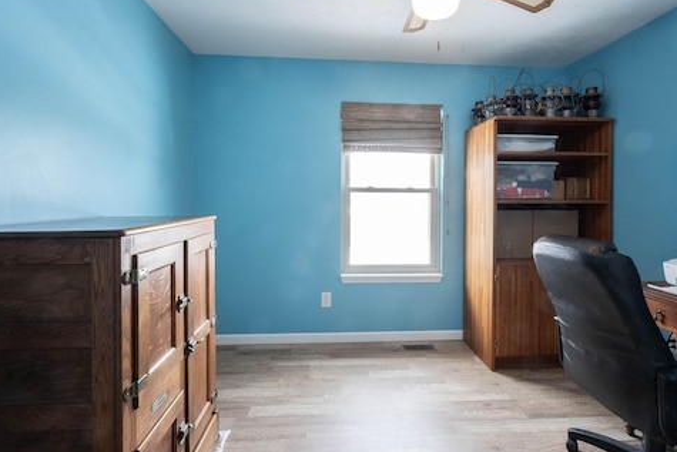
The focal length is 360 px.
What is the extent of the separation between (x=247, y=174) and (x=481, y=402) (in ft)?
7.83

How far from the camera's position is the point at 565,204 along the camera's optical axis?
2.85m

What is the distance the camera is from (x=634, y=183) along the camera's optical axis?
7.84ft

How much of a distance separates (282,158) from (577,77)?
2.67 meters

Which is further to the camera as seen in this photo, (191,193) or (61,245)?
(191,193)

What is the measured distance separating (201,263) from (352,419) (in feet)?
4.03

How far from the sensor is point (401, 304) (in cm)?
317

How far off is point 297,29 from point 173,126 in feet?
3.71

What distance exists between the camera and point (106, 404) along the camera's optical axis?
105 centimetres

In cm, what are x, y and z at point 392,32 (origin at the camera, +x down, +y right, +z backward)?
(-138, 39, -243)

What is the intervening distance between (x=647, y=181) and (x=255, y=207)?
2.89 metres

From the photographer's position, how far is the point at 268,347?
123 inches

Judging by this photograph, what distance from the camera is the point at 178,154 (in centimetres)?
275

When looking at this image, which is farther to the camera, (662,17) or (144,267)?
(662,17)

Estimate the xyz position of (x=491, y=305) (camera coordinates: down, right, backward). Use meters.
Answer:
(0.58, 1.13, -2.64)

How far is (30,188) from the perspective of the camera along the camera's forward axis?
1351 millimetres

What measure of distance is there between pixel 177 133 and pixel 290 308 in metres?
1.66

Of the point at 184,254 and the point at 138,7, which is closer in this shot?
the point at 184,254

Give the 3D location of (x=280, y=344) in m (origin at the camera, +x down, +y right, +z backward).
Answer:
(0.98, -0.48, -3.15)

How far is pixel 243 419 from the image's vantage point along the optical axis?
2154 mm

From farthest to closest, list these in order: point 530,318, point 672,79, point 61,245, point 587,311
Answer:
point 530,318
point 672,79
point 587,311
point 61,245

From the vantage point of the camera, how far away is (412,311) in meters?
3.17

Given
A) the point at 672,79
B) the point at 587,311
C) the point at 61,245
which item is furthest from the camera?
the point at 672,79
